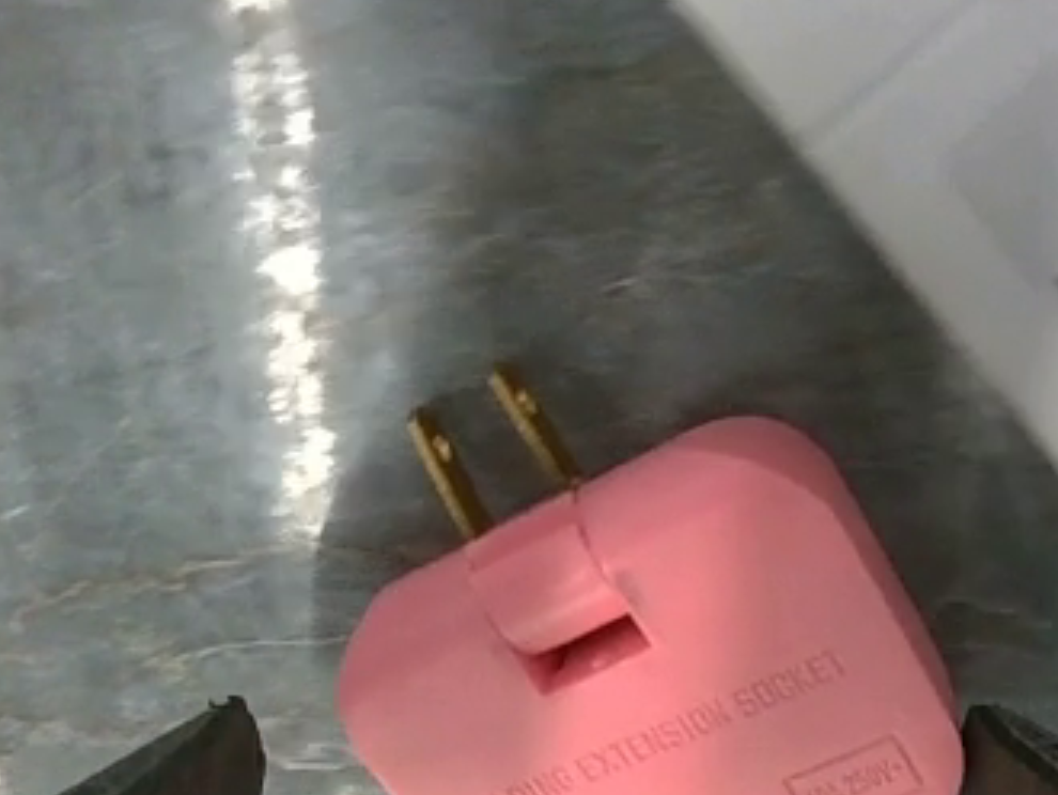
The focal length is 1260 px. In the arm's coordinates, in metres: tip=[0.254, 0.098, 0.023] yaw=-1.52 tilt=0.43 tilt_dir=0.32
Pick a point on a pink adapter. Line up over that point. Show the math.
Pink adapter: pixel (662, 710)
Spot straight below the gripper: (607, 744)
Error right in the image ≈ 0.007 m
Error up in the image ≈ 0.011 m
Image right, in the arm's axes = (cos(yaw), sin(yaw)) = (cos(-1.52), sin(-1.52)) = (0.051, -0.999)
Image up, in the arm's axes = (-sin(yaw), cos(yaw)) = (0.999, 0.051)
Move = error right × image right + error up × image up = 0.007 × (0.051, -0.999) + 0.011 × (0.999, 0.051) = (0.011, -0.006) m
New position = tip + move = (0.254, 0.098) + (0.011, -0.006) = (0.265, 0.092) m
Distance to move = √(0.011² + (-0.006)²) = 0.013 m
Lined up before the move (within 0.02 m)? 0.013 < 0.02, so yes
